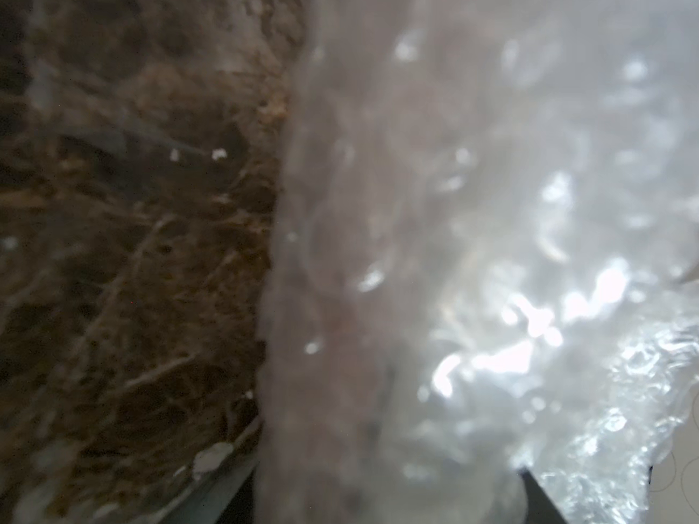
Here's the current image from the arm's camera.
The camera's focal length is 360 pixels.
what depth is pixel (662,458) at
The camera is 57.0 cm from pixel (662,458).

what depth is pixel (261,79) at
The camera is 9.0 cm from pixel (261,79).

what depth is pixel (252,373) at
The camera is 10.0 cm from pixel (252,373).

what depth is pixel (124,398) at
The camera is 8.2 cm from pixel (124,398).

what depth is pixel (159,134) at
The camera is 7.9 cm from pixel (159,134).

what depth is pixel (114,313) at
The camera is 7.9 cm from pixel (114,313).

